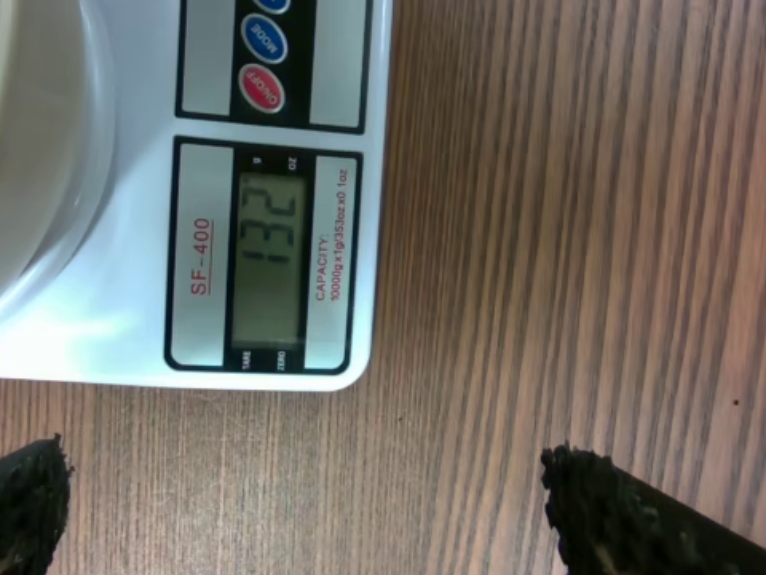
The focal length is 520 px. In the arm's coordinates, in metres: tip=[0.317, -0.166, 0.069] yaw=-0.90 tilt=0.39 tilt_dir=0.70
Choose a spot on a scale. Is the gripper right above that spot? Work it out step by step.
Scale: pixel (211, 293)
Going straight down, the gripper lands at: (320, 385)
Offset right in the image ≈ -0.032 m
Offset up in the image ≈ 0.028 m
Image right, in the arm's axes = (cos(yaw), sin(yaw)) = (cos(-0.90), sin(-0.90)) = (0.622, -0.783)
Image up, in the arm's axes = (-sin(yaw), cos(yaw)) = (0.783, 0.622)
Move = offset right × image right + offset up × image up = -0.032 × (0.622, -0.783) + 0.028 × (0.783, 0.622) = (0.002, 0.042) m
New position = tip + move = (0.317, -0.166) + (0.002, 0.042) = (0.319, -0.124) m
Length of the move = √(0.002² + 0.042²) = 0.042 m
Lined up (within 0.02 m)? 0.042 ≥ 0.02, so no
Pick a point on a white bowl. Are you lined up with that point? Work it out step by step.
White bowl: pixel (8, 197)
Going straight down, the gripper lands at: (320, 385)
Offset right in the image ≈ -0.049 m
Offset up in the image ≈ 0.048 m
Image right, in the arm's axes = (cos(yaw), sin(yaw)) = (cos(-0.90), sin(-0.90)) = (0.622, -0.783)
Image up, in the arm's axes = (-sin(yaw), cos(yaw)) = (0.783, 0.622)
Move = offset right × image right + offset up × image up = -0.049 × (0.622, -0.783) + 0.048 × (0.783, 0.622) = (0.007, 0.068) m
New position = tip + move = (0.317, -0.166) + (0.007, 0.068) = (0.324, -0.098) m
Length of the move = √(0.007² + 0.068²) = 0.068 m
Lined up (within 0.02 m)? 0.068 ≥ 0.02, so no
